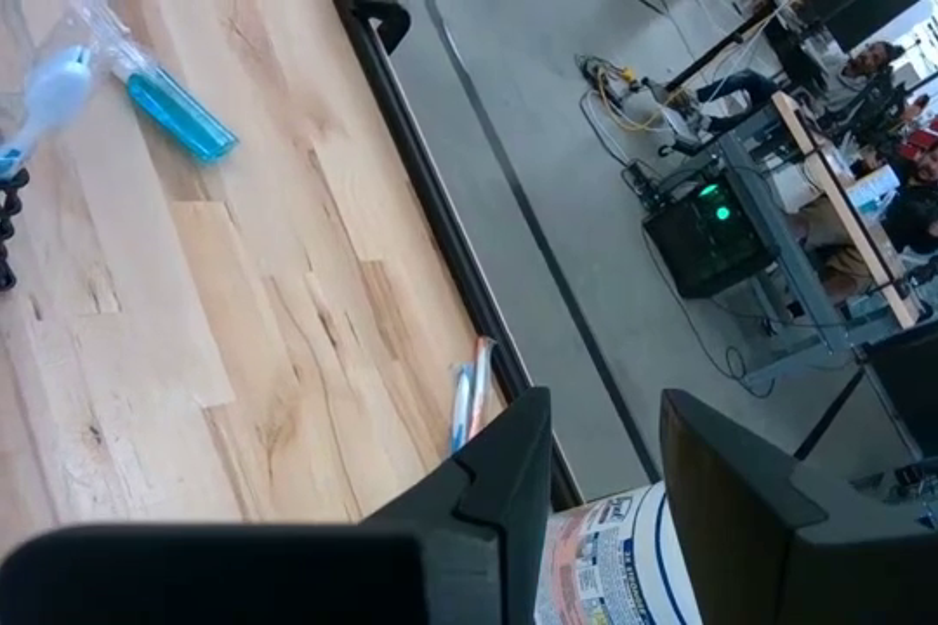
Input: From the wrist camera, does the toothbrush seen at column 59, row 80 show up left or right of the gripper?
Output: Left.
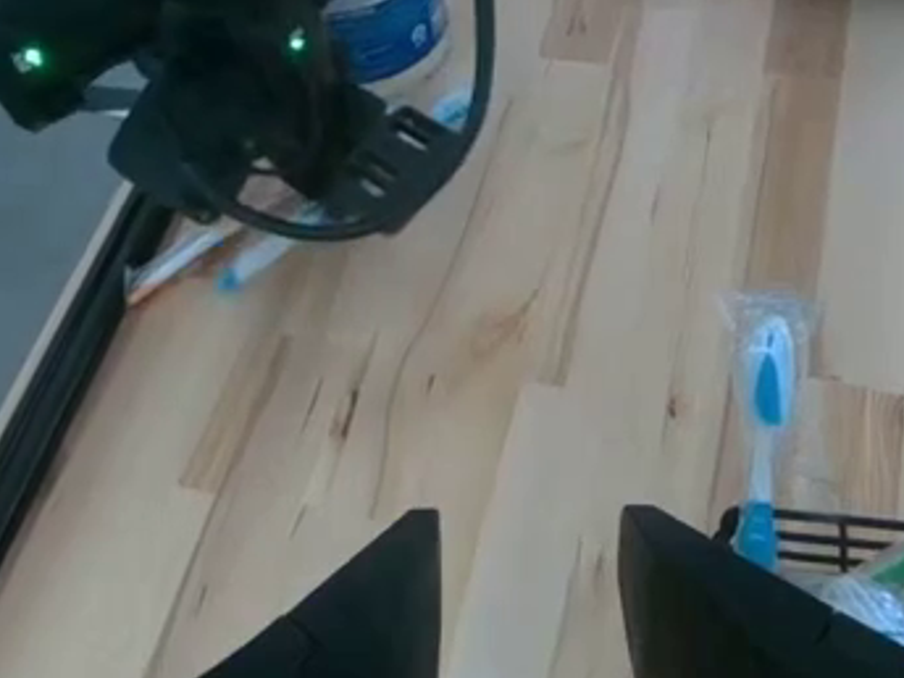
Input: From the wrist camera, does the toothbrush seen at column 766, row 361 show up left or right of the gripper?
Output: Right.
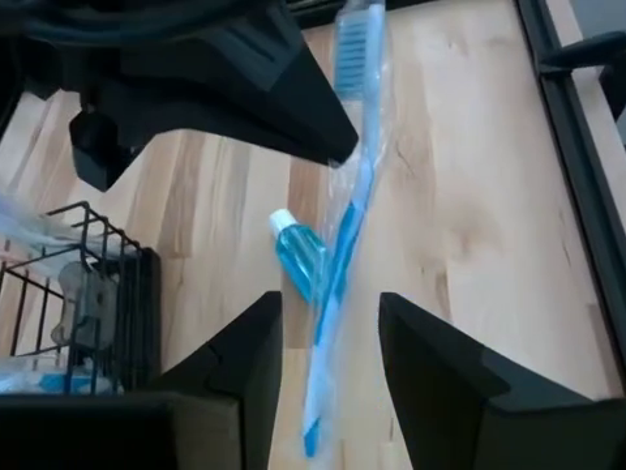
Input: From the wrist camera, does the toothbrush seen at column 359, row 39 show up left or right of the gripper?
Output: Right.
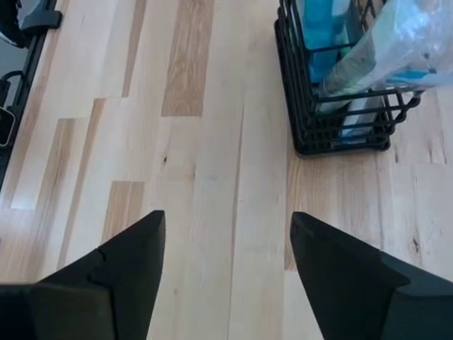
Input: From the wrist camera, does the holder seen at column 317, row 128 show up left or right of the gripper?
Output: Right.
